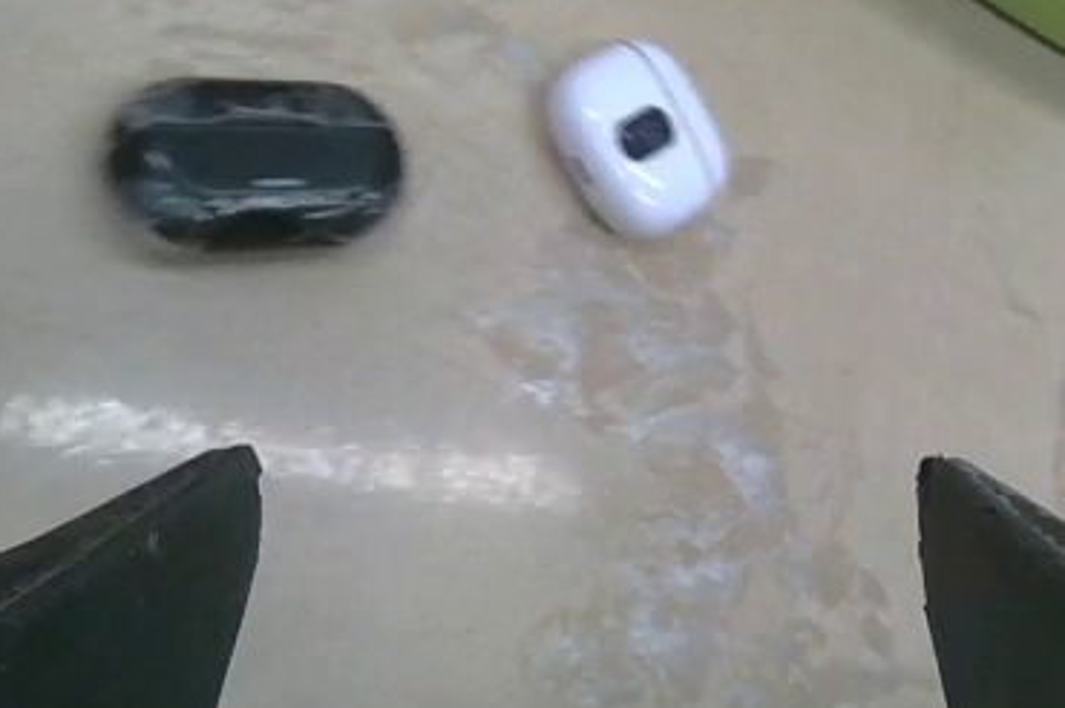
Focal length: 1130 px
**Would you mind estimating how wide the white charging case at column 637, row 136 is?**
Width-wise, the white charging case at column 637, row 136 comes in at 44 millimeters.

